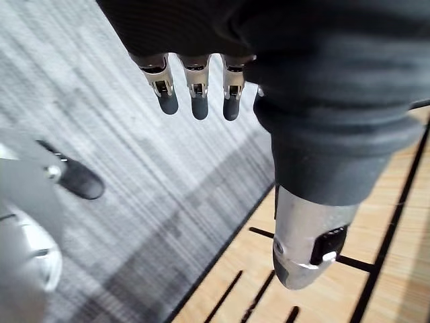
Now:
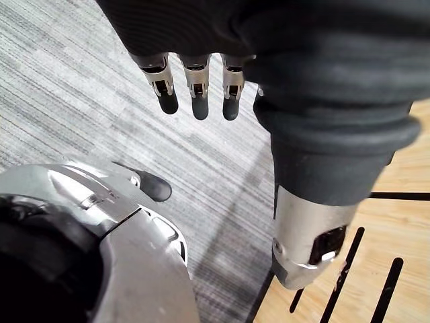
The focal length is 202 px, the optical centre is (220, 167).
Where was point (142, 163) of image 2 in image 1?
[79, 152]
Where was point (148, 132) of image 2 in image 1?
[96, 122]
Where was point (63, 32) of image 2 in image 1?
out of view
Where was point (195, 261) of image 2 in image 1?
[107, 272]
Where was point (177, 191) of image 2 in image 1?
[110, 192]
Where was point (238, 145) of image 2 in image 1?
[190, 162]
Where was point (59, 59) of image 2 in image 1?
[17, 12]
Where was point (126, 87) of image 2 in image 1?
[87, 68]
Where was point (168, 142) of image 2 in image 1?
[116, 138]
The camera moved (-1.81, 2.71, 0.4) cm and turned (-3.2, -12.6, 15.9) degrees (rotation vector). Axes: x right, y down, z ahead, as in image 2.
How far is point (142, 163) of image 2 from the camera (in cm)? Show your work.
Same point in image 1: (79, 152)
Lens distortion: small
Without the rotation = (79, 152) rotated by (3.2, 12.6, -15.9) degrees = (136, 172)
Parallax in y = 172 − 163 = 9 px, too small to triangulate
Depth by eye ≈ 56.7 cm
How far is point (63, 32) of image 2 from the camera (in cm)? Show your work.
Same point in image 1: out of view, so can't triangulate
Depth by eye ≈ 55.4 cm
